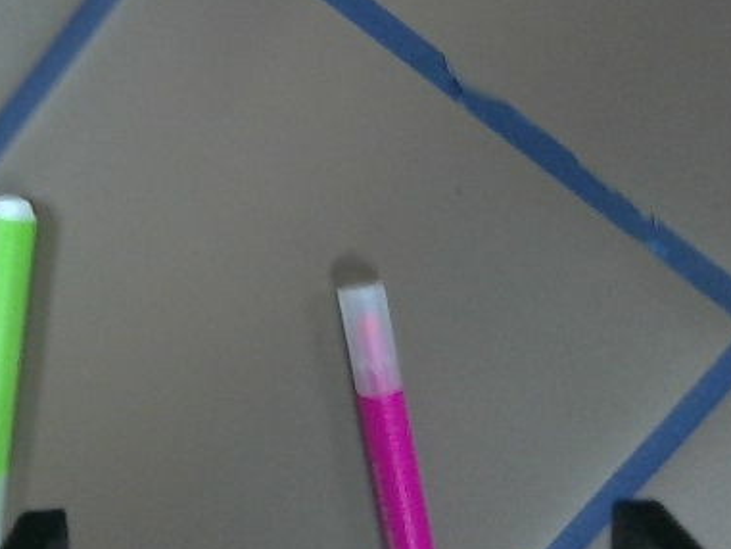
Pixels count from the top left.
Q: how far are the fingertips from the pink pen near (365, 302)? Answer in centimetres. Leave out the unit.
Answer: 13.8
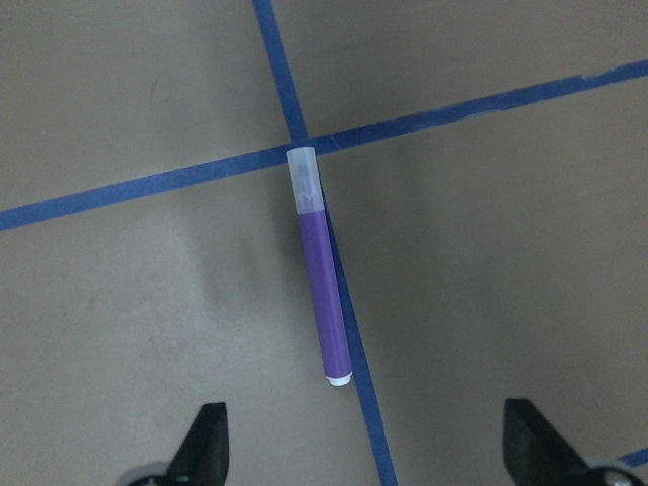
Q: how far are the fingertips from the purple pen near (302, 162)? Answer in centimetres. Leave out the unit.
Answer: 14.2
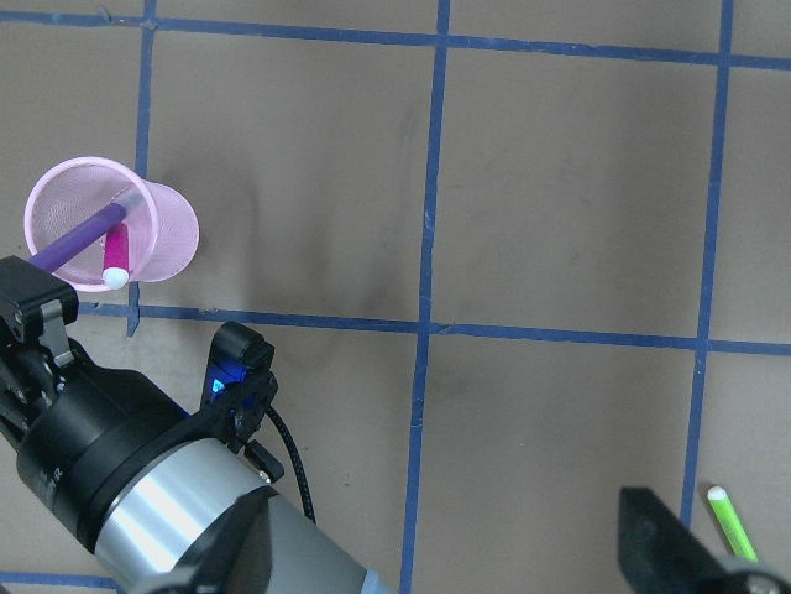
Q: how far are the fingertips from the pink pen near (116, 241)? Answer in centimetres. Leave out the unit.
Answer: 33.1
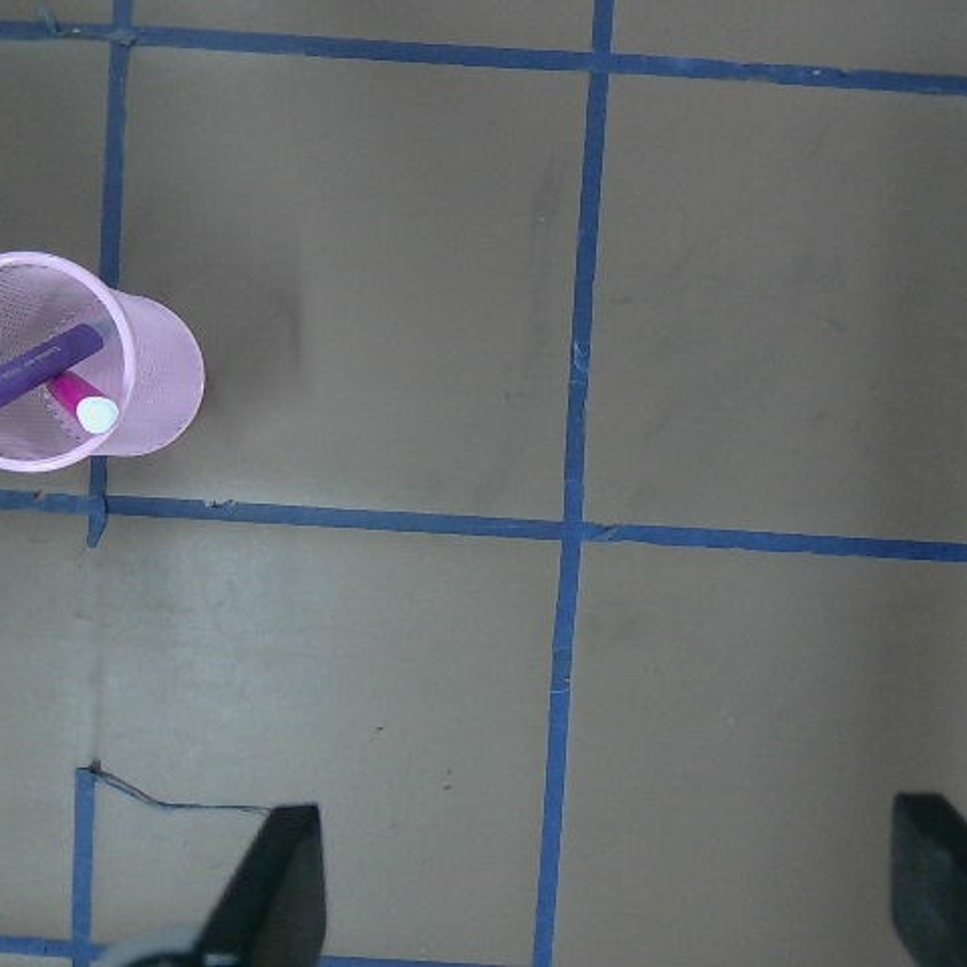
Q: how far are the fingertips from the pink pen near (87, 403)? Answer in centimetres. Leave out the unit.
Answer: 31.2
